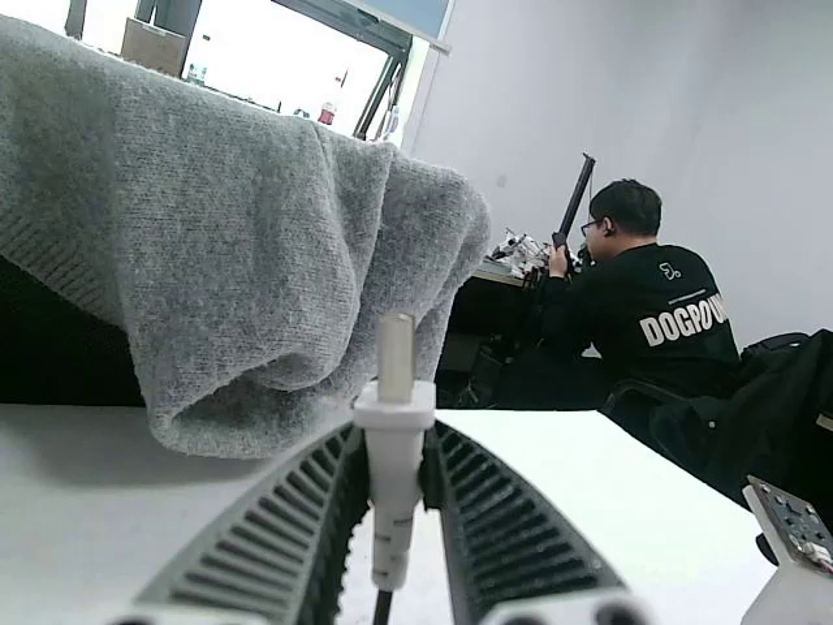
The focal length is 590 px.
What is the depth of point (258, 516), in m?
0.097
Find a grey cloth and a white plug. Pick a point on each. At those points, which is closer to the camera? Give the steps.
Grey cloth: at (247, 237), depth ≈ 34.1 cm
White plug: at (395, 406), depth ≈ 12.3 cm
Compare the depths: 12.3 < 34.1
Closer: white plug
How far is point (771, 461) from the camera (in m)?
1.060
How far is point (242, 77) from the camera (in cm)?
219.4
